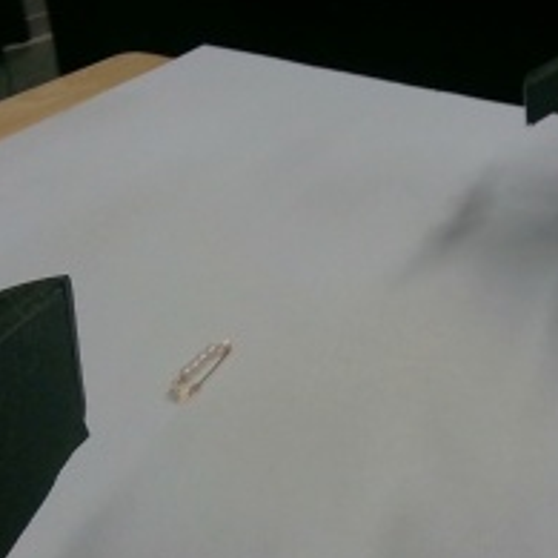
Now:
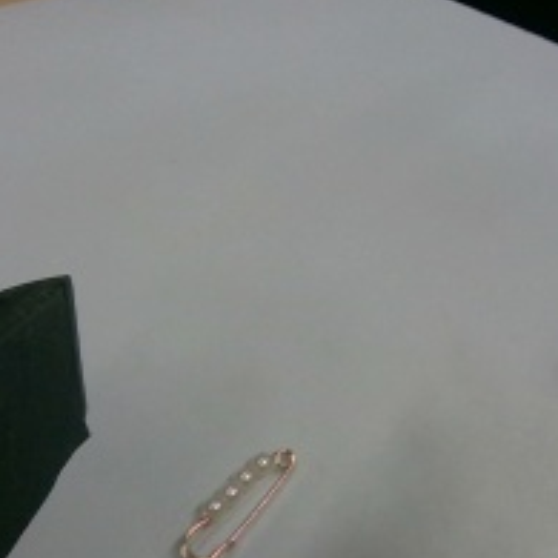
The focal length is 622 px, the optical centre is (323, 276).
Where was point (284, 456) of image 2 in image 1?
[226, 347]
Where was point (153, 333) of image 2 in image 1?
[140, 300]
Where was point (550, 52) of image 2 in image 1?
[407, 94]
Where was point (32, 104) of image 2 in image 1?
[41, 192]
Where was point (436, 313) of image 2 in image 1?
[316, 265]
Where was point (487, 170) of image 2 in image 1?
[354, 180]
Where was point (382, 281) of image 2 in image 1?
[280, 254]
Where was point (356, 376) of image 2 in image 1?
[265, 303]
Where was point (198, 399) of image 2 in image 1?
[172, 326]
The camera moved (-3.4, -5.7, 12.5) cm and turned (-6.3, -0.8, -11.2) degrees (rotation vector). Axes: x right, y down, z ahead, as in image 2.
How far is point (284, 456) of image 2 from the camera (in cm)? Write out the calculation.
Match in image 1: (226, 347)
Lens distortion: small
Corrected for the turn = (226, 347) rotated by (6.3, 0.8, 11.2) degrees = (230, 259)
Disparity in y = 259 - 456 = -197 px
Pixels from centre = 259 - 276 = -17 px
Depth = (focal length * move down - pixels from centre * move ahead) / disparity = (622 * (-5.7) - (-17) * 12.5) / (-197) = (-3545.4 - (-212.5)) / (-197) = -3332.9 / (-197) = 16.9 cm
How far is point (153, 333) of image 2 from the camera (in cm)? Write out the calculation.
Match in image 1: (140, 300)
Lens distortion: small
Corrected for the turn = (140, 300) rotated by (6.3, 0.8, 11.2) degrees = (154, 197)
Disparity in y = 197 - 333 = -136 px
Pixels from centre = 197 - 276 = -79 px
Depth = (focal length * move down - pixels from centre * move ahead) / disparity = (622 * (-5.7) - (-79) * 12.5) / (-136) = (-3545.4 - (-987.5)) / (-136) = -2557.9 / (-136) = 18.8 cm
